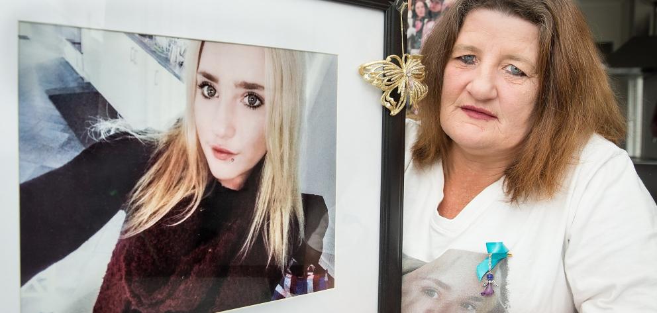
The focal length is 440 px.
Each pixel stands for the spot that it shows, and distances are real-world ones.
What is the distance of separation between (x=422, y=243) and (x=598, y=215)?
293 millimetres

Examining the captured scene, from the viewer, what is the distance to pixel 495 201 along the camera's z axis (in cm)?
81

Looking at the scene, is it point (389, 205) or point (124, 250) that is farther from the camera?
point (389, 205)

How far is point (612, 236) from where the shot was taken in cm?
70

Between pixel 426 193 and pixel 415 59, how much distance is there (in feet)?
0.91

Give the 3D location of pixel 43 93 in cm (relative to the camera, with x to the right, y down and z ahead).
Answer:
(-30, -7, 47)

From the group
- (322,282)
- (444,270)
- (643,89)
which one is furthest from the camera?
(643,89)

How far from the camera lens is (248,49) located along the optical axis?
22.3 inches

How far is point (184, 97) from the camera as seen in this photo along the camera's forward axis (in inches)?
21.0

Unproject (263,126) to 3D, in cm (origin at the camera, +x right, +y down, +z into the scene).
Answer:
(-9, -4, 59)

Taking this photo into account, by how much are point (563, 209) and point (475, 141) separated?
7.6 inches

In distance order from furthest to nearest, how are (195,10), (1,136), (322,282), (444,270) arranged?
1. (444,270)
2. (322,282)
3. (195,10)
4. (1,136)

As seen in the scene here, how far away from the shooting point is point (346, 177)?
67cm

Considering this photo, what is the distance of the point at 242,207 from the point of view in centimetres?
59

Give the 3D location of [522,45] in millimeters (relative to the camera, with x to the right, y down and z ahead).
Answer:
(331, -189, 746)

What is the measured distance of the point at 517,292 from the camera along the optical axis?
77 cm

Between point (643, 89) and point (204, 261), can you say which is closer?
point (204, 261)

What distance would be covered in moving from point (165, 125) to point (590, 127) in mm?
742

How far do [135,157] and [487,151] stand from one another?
594 millimetres

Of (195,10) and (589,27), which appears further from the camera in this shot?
(589,27)

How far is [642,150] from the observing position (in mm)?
2055

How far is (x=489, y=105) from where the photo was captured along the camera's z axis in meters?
0.75

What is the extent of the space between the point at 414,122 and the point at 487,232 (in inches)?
12.1
